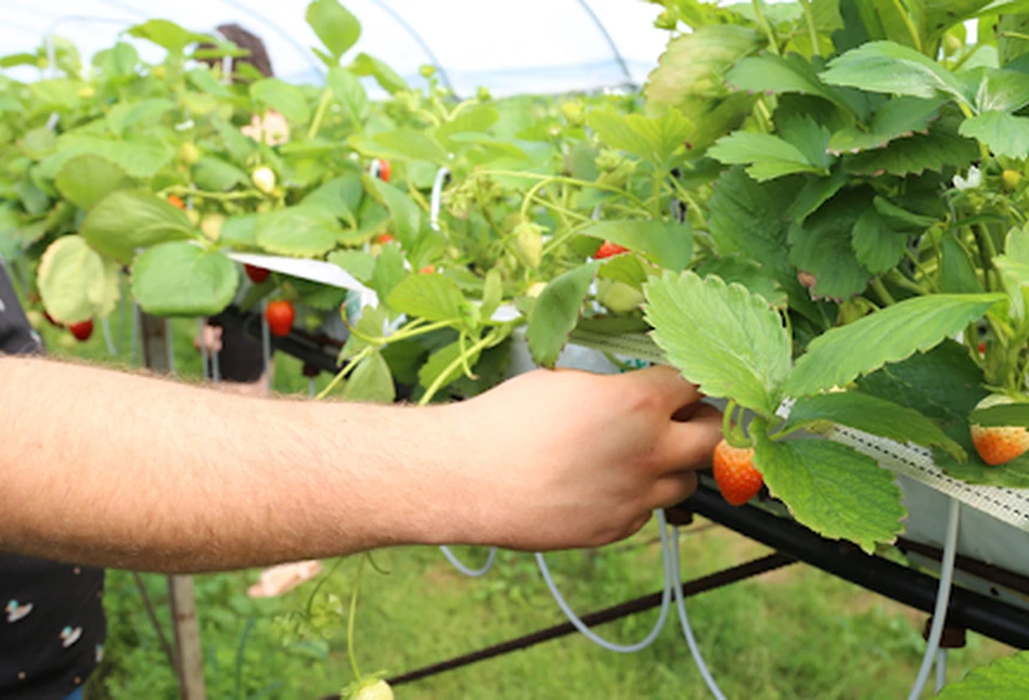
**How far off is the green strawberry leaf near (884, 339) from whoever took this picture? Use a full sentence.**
Along the camera's viewing axis, the green strawberry leaf near (884, 339) is 57.8 centimetres out.

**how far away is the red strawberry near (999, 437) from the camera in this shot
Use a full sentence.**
The camera sees the red strawberry near (999, 437) at a depth of 63.1 centimetres.

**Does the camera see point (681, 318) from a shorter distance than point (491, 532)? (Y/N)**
Y

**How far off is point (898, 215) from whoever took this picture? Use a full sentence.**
Seen from the camera, point (898, 215) lies at a depth of 66.8 centimetres.

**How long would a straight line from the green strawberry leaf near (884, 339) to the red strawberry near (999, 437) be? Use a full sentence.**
Going straight from the green strawberry leaf near (884, 339) to the red strawberry near (999, 437) covers 9.8 centimetres.

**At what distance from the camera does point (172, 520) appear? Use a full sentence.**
The depth at point (172, 520) is 72.7 centimetres.

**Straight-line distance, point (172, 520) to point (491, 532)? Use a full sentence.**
Point (491, 532) lies at a distance from point (172, 520) of about 17.1 centimetres.

